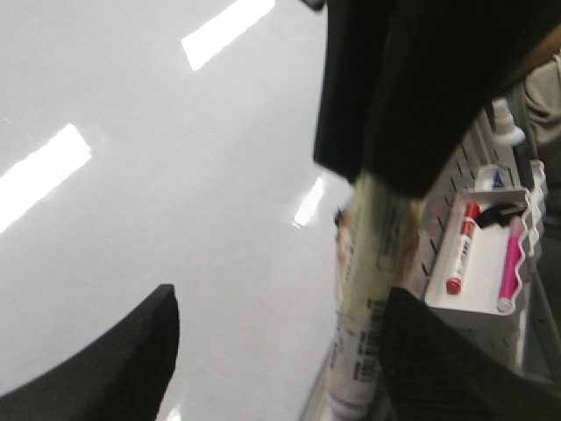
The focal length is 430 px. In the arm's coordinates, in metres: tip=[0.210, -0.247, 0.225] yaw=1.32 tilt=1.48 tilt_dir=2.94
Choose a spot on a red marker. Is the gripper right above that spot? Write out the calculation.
Red marker: pixel (463, 250)
Going straight down, the gripper lands at: (331, 387)
Error right in the picture ~ 0.089 m
Error up in the picture ~ 0.330 m
Picture right, in the arm's axes = (cos(yaw), sin(yaw)) = (cos(1.32), sin(1.32)) = (0.248, 0.969)
Picture up, in the arm's axes = (-sin(yaw), cos(yaw)) = (-0.969, 0.248)
Move = error right * picture right + error up * picture up = 0.089 * (0.248, 0.969) + 0.330 * (-0.969, 0.248) = (-0.298, 0.168) m
Goal = tip + move = (0.210, -0.247) + (-0.298, 0.168) = (-0.088, -0.079) m
Length of the move = sqrt((-0.298)**2 + 0.168**2) = 0.342 m
Lined up (within 0.02 m)? 0.342 >= 0.02, so no
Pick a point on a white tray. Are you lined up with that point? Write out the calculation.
White tray: pixel (438, 285)
Going straight down, the gripper lands at: (331, 387)
Error right in the picture ~ 0.046 m
Error up in the picture ~ 0.285 m
Picture right, in the arm's axes = (cos(yaw), sin(yaw)) = (cos(1.32), sin(1.32)) = (0.248, 0.969)
Picture up, in the arm's axes = (-sin(yaw), cos(yaw)) = (-0.969, 0.248)
Move = error right * picture right + error up * picture up = 0.046 * (0.248, 0.969) + 0.285 * (-0.969, 0.248) = (-0.265, 0.115) m
Goal = tip + move = (0.210, -0.247) + (-0.265, 0.115) = (-0.055, -0.132) m
Length of the move = sqrt((-0.265)**2 + 0.115**2) = 0.289 m
Lined up (within 0.02 m)? 0.289 >= 0.02, so no
